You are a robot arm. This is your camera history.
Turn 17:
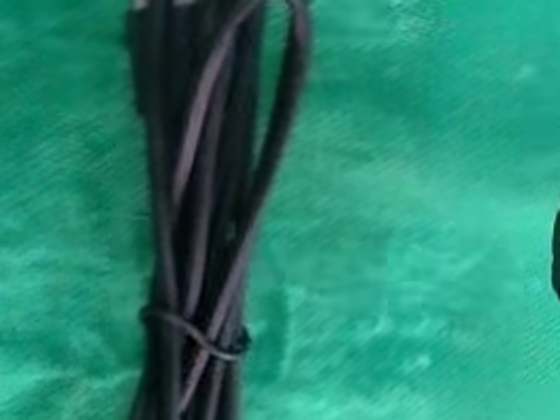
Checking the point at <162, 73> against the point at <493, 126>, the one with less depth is the point at <162, 73>.
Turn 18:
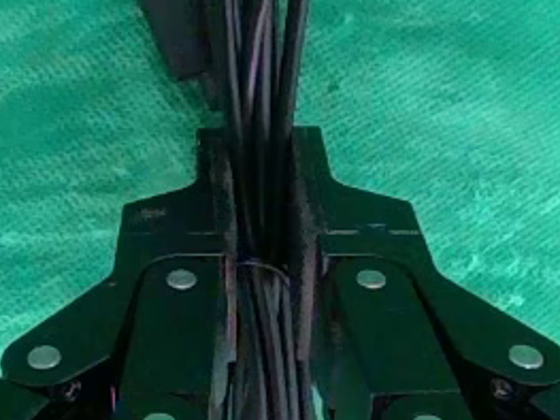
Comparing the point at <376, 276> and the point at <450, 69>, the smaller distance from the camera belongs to the point at <376, 276>.
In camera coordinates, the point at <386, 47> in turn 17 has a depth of 17 cm.
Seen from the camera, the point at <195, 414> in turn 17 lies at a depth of 17 cm.
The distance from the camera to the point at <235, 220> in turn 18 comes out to 13 cm.
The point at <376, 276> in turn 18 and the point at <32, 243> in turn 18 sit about 8 cm from each other.
